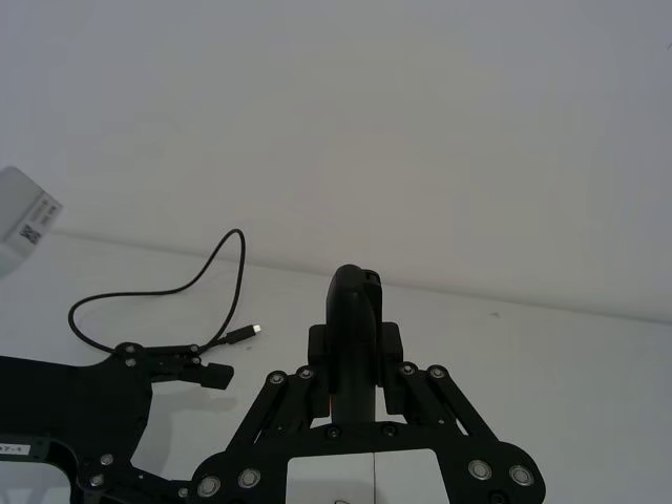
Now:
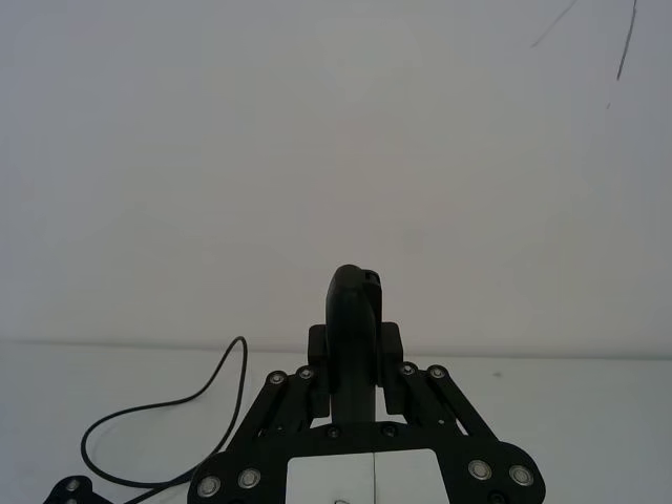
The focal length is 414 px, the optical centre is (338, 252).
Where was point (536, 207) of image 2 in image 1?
[567, 148]
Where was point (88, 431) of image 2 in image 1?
[74, 306]
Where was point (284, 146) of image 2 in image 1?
[317, 40]
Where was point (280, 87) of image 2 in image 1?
out of view
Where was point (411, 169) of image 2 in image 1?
[446, 86]
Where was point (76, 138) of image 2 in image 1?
out of view
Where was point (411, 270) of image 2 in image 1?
[426, 197]
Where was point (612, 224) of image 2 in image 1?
[641, 178]
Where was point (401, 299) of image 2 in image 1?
[410, 227]
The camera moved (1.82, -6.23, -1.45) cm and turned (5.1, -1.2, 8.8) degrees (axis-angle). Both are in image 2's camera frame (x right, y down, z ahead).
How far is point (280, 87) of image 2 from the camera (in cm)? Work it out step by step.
Match in image 1: out of view, so can't triangulate
Estimated depth: about 45.9 cm
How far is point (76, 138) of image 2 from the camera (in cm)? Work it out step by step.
Match in image 1: out of view, so can't triangulate
Estimated depth: about 51.1 cm
